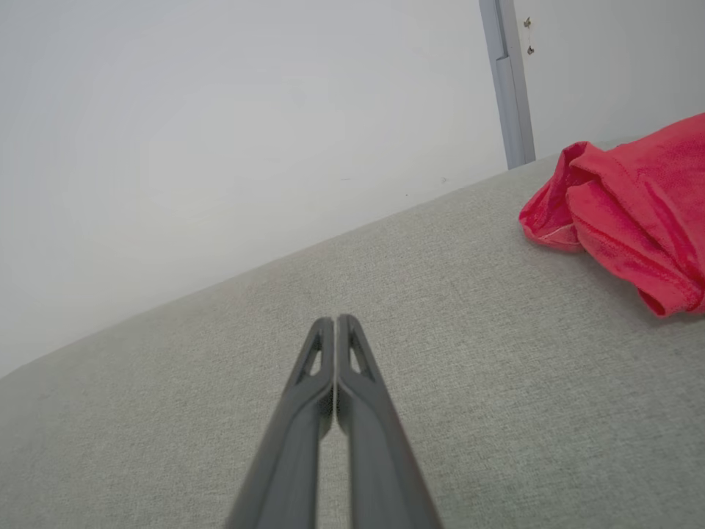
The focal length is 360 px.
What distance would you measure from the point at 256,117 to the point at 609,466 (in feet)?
1.83

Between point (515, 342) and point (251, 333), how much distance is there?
217mm

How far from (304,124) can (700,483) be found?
1.818 feet

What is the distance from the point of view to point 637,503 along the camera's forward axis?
148mm

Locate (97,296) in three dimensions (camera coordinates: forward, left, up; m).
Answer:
(0.666, 0.497, -0.063)

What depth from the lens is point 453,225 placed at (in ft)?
1.19

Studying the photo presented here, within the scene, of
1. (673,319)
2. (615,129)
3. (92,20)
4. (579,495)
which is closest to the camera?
(579,495)

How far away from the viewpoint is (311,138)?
0.57 meters

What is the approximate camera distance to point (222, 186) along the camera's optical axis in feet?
1.94

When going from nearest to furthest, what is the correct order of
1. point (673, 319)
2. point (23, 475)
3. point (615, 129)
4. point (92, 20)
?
point (673, 319), point (23, 475), point (92, 20), point (615, 129)

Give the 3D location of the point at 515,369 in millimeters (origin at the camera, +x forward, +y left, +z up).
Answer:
(211, -92, -60)

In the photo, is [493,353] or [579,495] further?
[493,353]

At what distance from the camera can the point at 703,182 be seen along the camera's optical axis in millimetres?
227

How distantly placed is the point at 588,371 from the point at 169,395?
303 millimetres

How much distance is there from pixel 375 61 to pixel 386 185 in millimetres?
187

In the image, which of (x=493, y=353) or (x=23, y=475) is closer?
(x=493, y=353)

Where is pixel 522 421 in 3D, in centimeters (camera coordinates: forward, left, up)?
(18.8, -8.6, -8.0)

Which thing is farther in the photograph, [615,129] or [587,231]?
[615,129]

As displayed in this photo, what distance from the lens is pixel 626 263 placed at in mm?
216

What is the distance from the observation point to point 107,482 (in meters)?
0.25

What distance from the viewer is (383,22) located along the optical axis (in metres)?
0.50

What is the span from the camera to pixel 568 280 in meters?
0.25

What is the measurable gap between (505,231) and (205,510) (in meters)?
0.30
